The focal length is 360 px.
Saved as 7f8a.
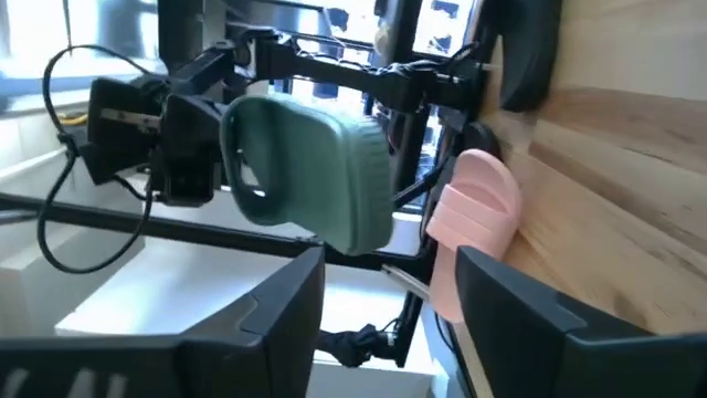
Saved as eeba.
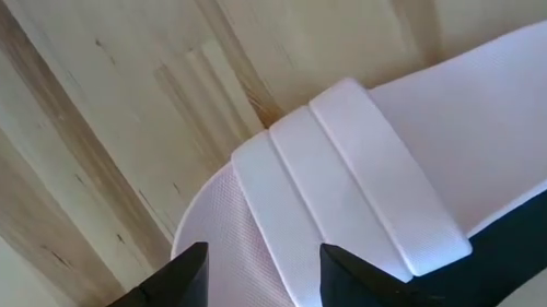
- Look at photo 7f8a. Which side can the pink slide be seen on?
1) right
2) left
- 1
